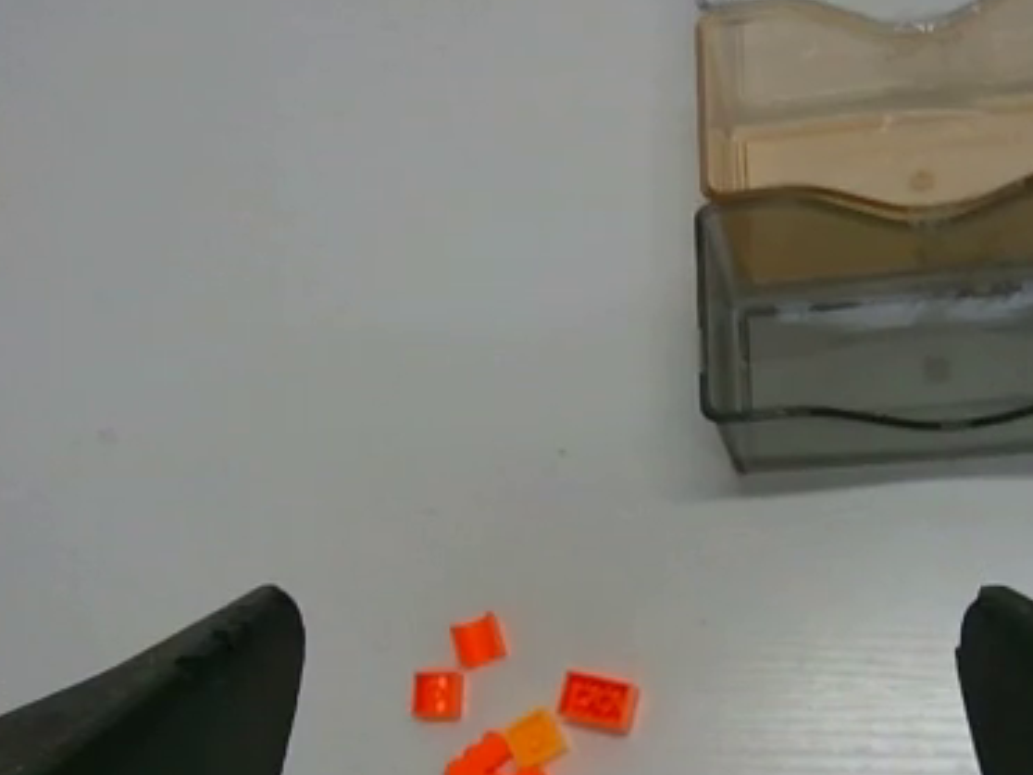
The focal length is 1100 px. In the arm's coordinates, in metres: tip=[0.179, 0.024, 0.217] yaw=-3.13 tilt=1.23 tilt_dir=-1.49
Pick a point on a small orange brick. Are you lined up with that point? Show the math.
Small orange brick: pixel (476, 640)
Going straight down, the gripper lands at: (768, 766)
Gap right in the picture: about -0.102 m
Gap up in the picture: about 0.046 m
Picture right, in the arm's axes = (cos(yaw), sin(yaw)) = (cos(-3.13), sin(-3.13)) = (-1.000, -0.012)
Picture up, in the arm's axes = (-sin(yaw), cos(yaw)) = (0.012, -1.000)
Move = gap right * picture right + gap up * picture up = -0.102 * (-1.000, -0.012) + 0.046 * (0.012, -1.000) = (0.103, -0.045) m
New position = tip + move = (0.179, 0.024) + (0.103, -0.045) = (0.282, -0.021) m
Length of the move = sqrt(0.103^2 + (-0.045)^2) = 0.112 m
Lined up (within 0.02 m)? 0.112 >= 0.02, so no
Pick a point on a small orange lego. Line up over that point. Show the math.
Small orange lego: pixel (592, 698)
Going straight down, the gripper lands at: (768, 766)
Gap right in the picture: about -0.058 m
Gap up in the picture: about 0.024 m
Picture right, in the arm's axes = (cos(yaw), sin(yaw)) = (cos(-3.13), sin(-3.13)) = (-1.000, -0.012)
Picture up, in the arm's axes = (-sin(yaw), cos(yaw)) = (0.012, -1.000)
Move = gap right * picture right + gap up * picture up = -0.058 * (-1.000, -0.012) + 0.024 * (0.012, -1.000) = (0.058, -0.023) m
New position = tip + move = (0.179, 0.024) + (0.058, -0.023) = (0.237, 0.001) m
Length of the move = sqrt(0.058^2 + (-0.023)^2) = 0.062 m
Lined up before moving (within 0.02 m)? 0.062 >= 0.02, so no
